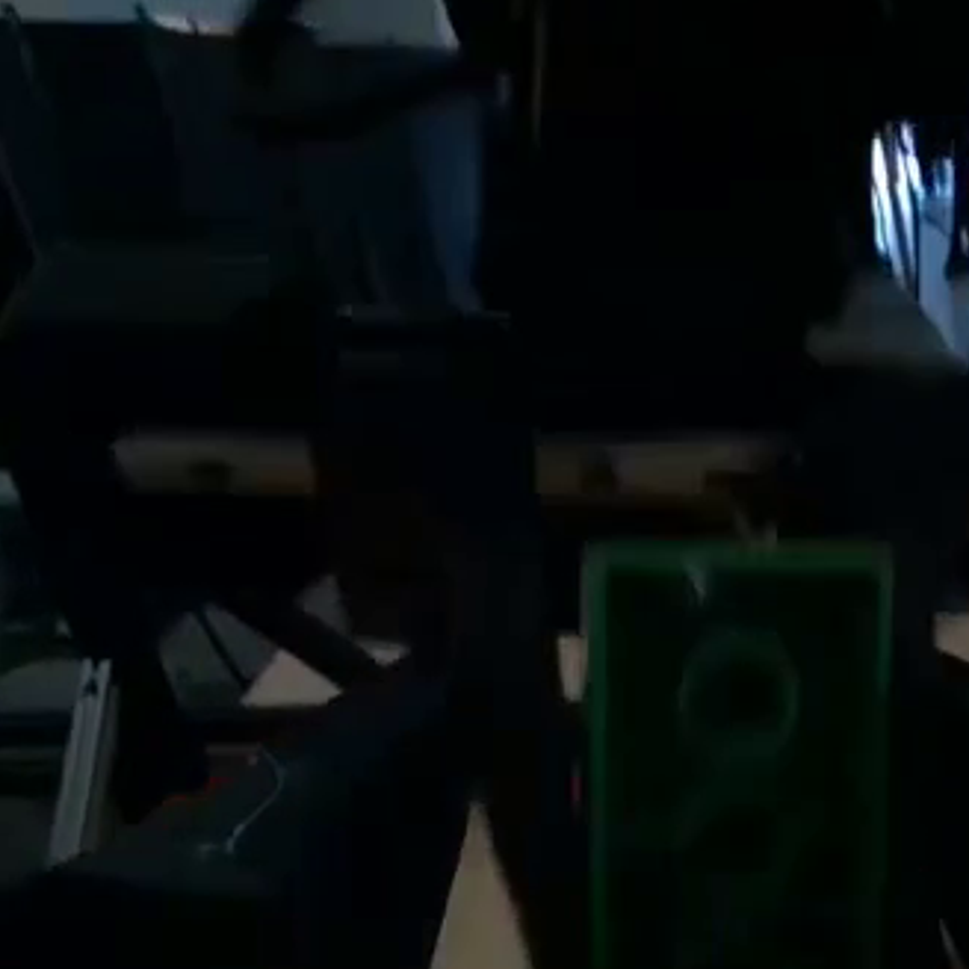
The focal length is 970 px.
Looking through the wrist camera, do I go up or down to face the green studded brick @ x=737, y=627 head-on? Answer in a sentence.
In the wrist camera frame, the gripper points at the green studded brick @ x=737, y=627 by going up.
